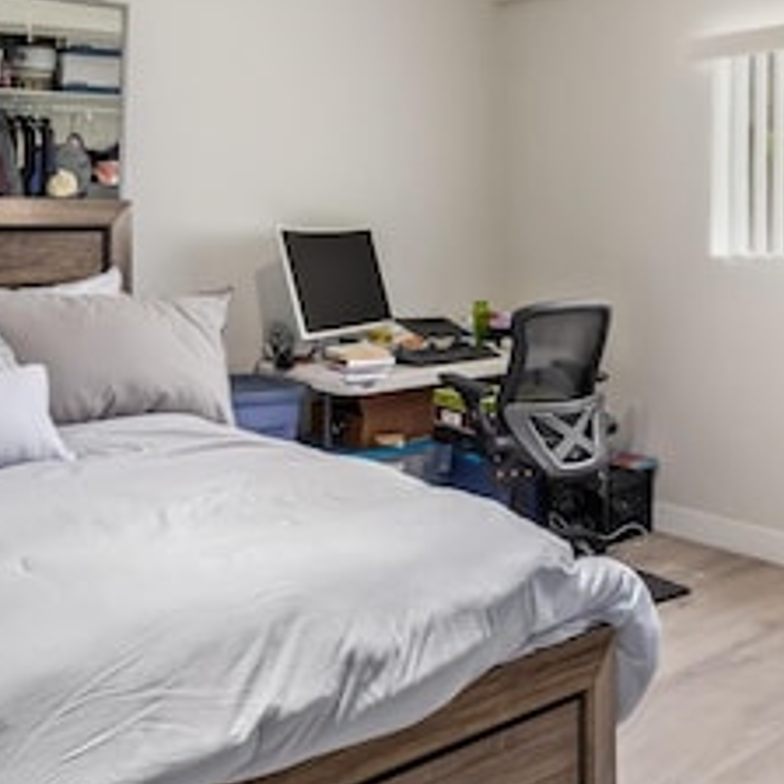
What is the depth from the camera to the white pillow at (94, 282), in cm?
348.1
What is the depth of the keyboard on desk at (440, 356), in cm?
417.8
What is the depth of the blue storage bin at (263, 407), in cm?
369.4
